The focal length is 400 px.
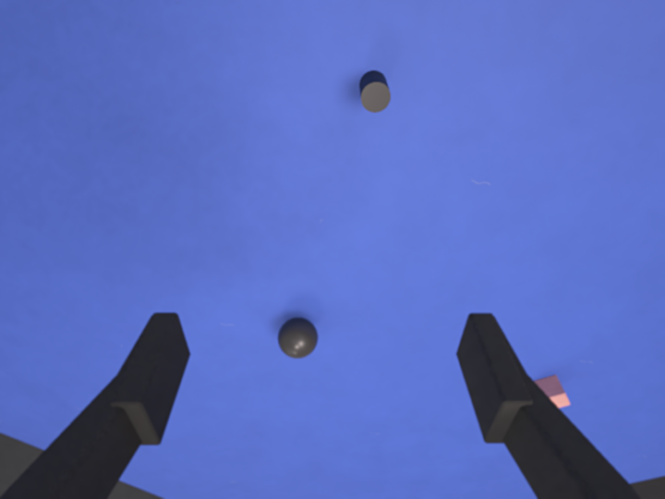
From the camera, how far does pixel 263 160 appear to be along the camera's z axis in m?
0.296

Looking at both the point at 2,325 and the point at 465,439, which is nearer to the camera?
the point at 2,325

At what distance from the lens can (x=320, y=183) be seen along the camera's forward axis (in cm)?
30.7

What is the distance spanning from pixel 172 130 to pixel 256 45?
86mm

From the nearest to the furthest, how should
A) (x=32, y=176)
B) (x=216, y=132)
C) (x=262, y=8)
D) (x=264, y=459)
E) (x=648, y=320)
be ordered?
1. (x=262, y=8)
2. (x=216, y=132)
3. (x=32, y=176)
4. (x=648, y=320)
5. (x=264, y=459)

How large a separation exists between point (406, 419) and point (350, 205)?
0.339 m

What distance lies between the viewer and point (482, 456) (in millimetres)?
586

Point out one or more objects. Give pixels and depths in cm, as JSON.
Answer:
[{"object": "cap", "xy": [374, 91], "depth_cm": 23.8}, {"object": "ball", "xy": [297, 337], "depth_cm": 37.3}, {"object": "cube", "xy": [553, 390], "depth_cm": 44.5}]

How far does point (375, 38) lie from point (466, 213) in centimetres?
15.2

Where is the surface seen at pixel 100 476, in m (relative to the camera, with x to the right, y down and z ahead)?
(-0.059, 0.057, 0.100)

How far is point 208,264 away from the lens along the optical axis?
361mm

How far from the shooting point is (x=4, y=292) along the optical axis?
387 millimetres

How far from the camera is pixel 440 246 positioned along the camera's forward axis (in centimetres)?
34.4

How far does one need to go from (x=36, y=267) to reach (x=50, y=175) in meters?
0.110

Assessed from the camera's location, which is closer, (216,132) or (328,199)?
(216,132)

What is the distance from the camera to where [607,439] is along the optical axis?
1.798 feet

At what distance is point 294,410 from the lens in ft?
1.687

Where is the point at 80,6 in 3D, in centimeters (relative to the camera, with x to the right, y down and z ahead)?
(-14.9, -14.4, 23.6)
